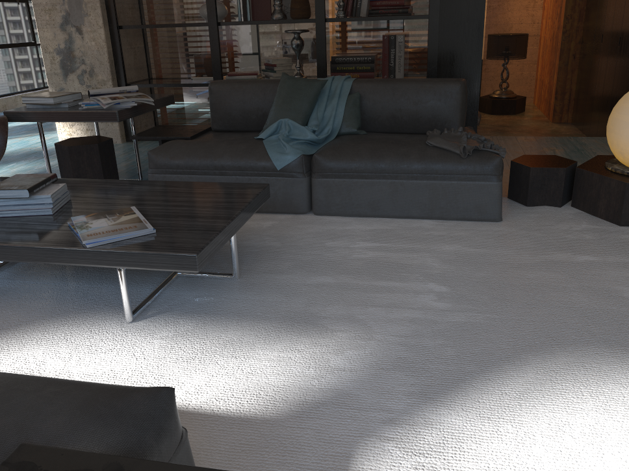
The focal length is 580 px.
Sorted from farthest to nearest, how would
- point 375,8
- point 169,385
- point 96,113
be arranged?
1. point 375,8
2. point 96,113
3. point 169,385

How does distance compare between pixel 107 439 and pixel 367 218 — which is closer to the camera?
pixel 107 439

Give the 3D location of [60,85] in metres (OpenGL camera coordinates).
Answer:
(-2.37, 1.40, -5.39)

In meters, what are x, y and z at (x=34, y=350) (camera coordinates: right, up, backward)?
(-0.97, -0.40, -2.00)

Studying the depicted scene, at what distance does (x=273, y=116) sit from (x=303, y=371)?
2.04 m

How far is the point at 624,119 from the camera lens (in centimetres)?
294

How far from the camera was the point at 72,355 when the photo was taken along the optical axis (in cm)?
196

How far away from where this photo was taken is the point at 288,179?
10.6ft

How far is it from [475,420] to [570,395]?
32 centimetres

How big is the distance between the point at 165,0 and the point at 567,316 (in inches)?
195

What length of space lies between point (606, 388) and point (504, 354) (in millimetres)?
311

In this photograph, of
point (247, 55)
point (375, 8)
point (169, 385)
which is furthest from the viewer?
point (247, 55)

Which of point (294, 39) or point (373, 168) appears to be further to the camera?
point (294, 39)

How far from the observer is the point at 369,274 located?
2.50m

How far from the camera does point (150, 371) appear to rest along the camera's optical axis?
1868mm

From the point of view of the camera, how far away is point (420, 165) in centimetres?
306

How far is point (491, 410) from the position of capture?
1625 millimetres

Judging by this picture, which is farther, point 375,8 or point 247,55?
point 247,55

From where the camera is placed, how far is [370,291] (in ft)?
7.73

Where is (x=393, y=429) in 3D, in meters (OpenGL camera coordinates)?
(0.21, -0.53, -1.56)

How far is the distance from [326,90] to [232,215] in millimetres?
1528

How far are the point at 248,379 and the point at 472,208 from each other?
1.74 m

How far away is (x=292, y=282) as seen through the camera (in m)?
2.45
